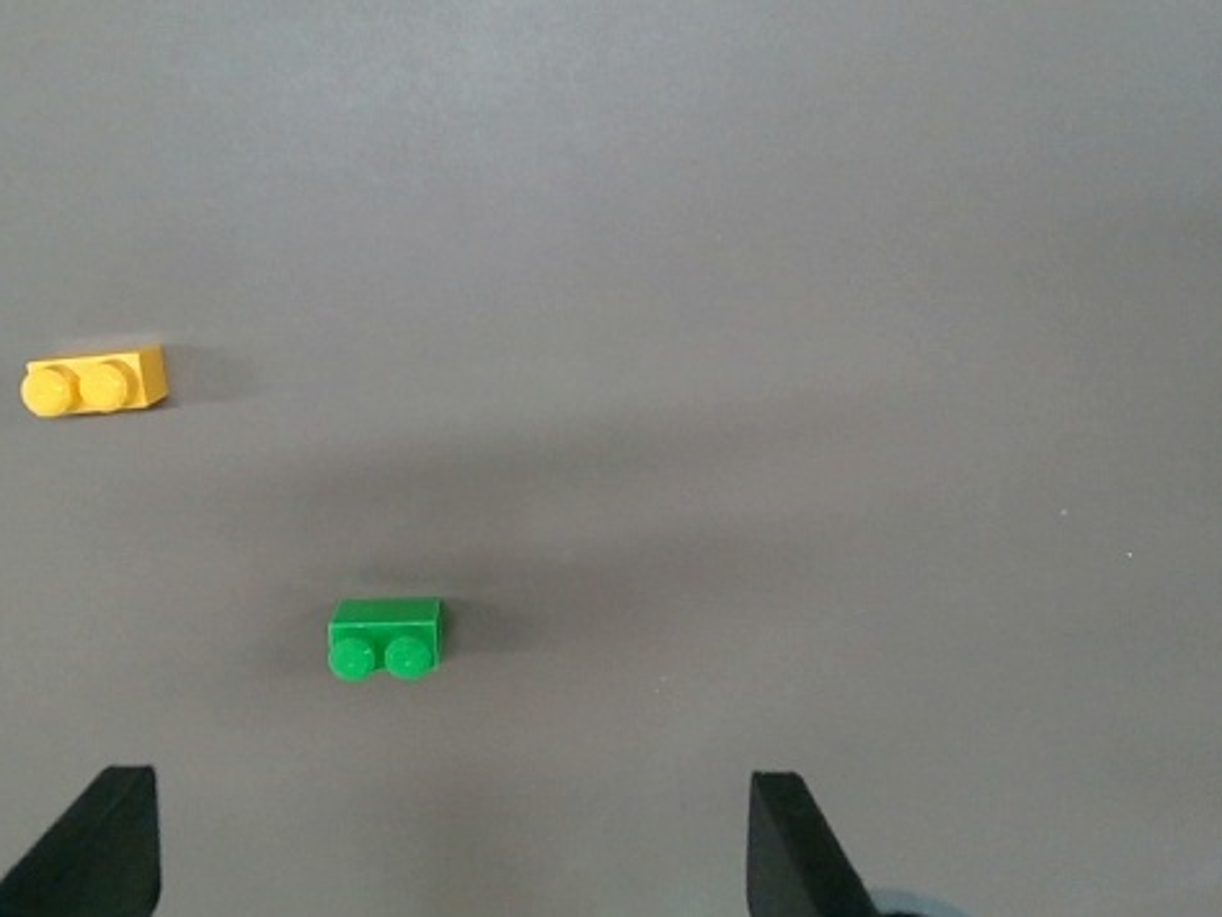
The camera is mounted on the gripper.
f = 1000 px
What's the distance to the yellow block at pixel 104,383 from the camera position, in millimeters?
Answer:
533
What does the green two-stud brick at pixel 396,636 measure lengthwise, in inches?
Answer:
2.5
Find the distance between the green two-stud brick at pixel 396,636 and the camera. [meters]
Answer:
0.571
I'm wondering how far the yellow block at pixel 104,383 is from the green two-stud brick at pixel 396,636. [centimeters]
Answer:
21.2
